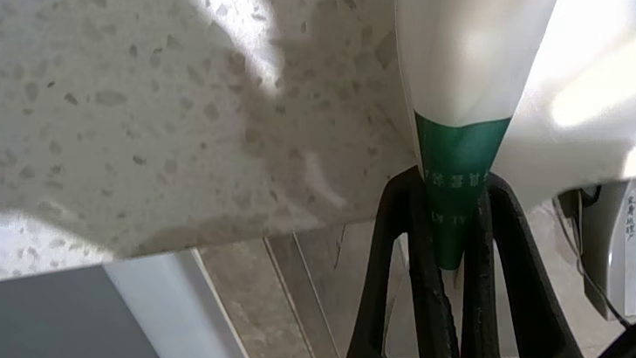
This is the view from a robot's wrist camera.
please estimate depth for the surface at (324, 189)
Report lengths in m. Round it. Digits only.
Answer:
0.14
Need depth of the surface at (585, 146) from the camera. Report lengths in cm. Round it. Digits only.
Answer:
13
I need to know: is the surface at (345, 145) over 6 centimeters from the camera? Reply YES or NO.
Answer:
YES.
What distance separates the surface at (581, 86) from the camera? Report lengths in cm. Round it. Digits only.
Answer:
12
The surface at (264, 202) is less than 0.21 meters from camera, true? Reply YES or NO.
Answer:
YES.
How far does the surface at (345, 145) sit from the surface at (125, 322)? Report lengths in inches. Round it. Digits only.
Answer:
18
